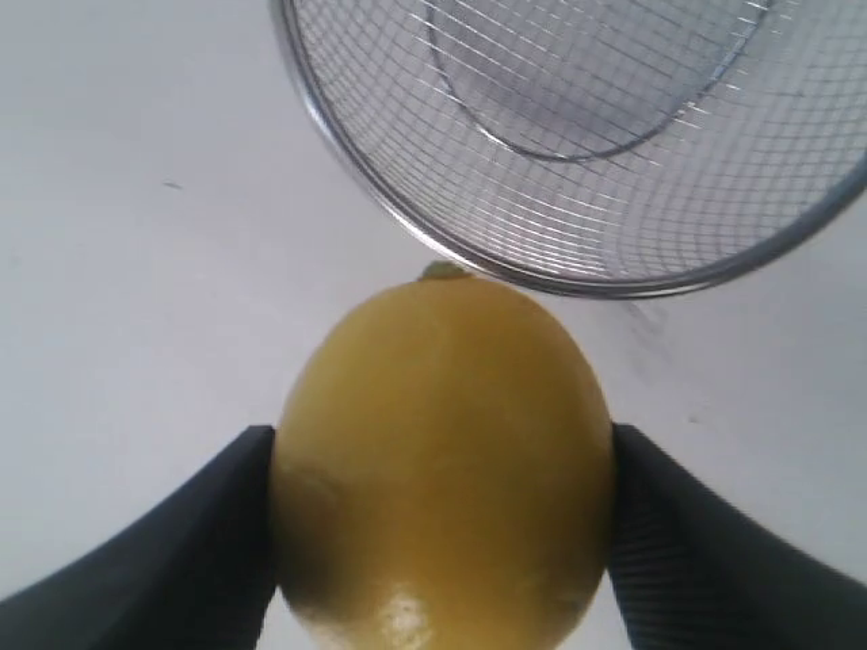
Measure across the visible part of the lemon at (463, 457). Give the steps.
Actual size ≈ 5.2 cm
Endpoints: (272, 457), (612, 457)
Size in pixels = 612 - 272 = 340 px
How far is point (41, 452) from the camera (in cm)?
23.2
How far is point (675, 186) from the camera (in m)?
0.249
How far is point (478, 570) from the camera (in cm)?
8.7
